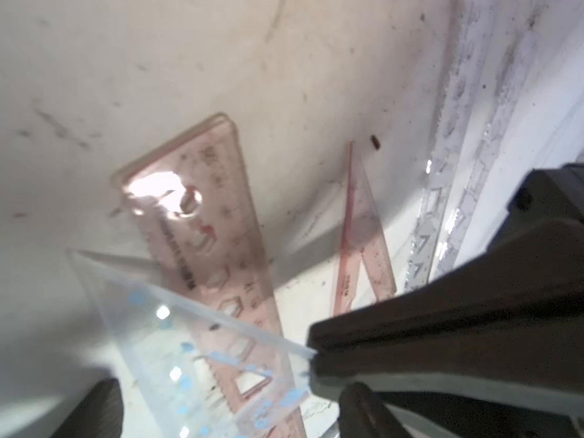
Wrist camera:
What's the distance from my viewpoint to the point at (x=511, y=96)? Roughly is fine.
Answer:
About 9 inches.
The long pink straightedge at pixel (x=204, y=220) — depth? Roughly is fine.
Answer:
About 4 inches.
The point at (x=78, y=421) and the point at (x=185, y=359): which is further from the camera?
Answer:
The point at (x=185, y=359).
